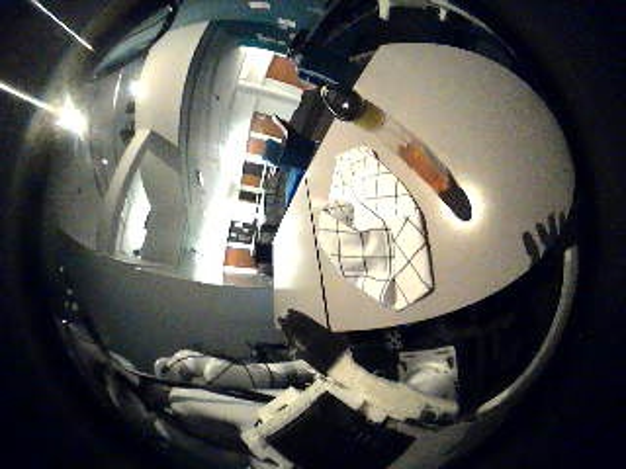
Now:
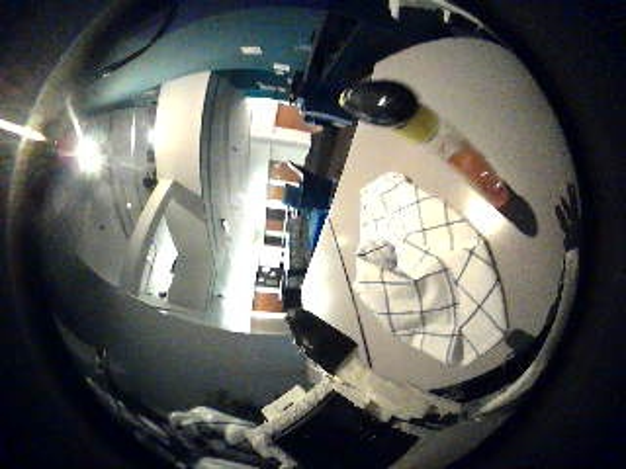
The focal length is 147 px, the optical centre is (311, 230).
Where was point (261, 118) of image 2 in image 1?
[252, 67]
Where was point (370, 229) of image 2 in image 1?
[338, 191]
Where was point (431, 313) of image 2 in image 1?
[371, 260]
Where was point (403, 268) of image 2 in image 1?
[357, 224]
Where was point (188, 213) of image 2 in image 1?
[164, 167]
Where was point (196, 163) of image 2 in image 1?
[177, 114]
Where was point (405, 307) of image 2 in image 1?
[352, 252]
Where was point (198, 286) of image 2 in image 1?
[170, 241]
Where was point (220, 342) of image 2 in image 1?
[194, 295]
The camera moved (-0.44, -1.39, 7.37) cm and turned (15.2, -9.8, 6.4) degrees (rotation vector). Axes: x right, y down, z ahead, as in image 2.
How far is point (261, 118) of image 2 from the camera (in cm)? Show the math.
Match in image 1: (252, 67)
Lens distortion: too large to triangulate
Estimated depth ≈ 416.6 cm
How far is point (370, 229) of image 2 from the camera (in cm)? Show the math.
Match in image 1: (338, 191)
Lens distortion: small
With the camera's turn undone = (338, 191) rotated by (-15.2, 9.8, -6.4) degrees = (361, 226)
Shift in x = 361 - 370 = -9 px, too small to triangulate
Estimated depth ≈ 42.8 cm
